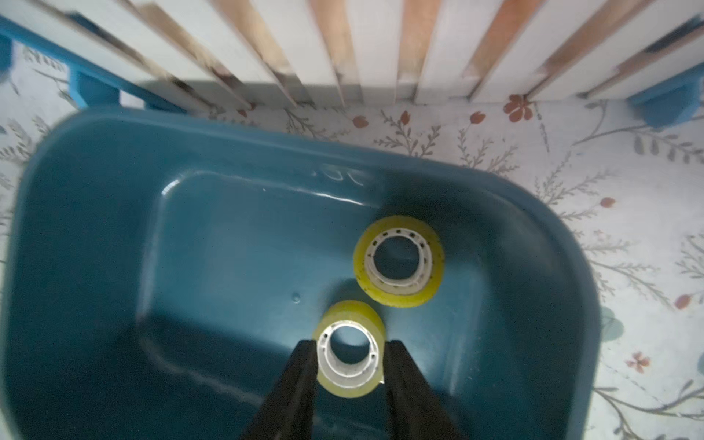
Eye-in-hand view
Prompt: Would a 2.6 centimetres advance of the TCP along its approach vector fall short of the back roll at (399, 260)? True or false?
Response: True

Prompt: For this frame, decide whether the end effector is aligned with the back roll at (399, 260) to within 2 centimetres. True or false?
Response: False

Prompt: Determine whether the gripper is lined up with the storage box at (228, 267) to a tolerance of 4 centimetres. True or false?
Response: False

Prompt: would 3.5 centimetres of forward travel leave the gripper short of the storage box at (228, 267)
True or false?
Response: True

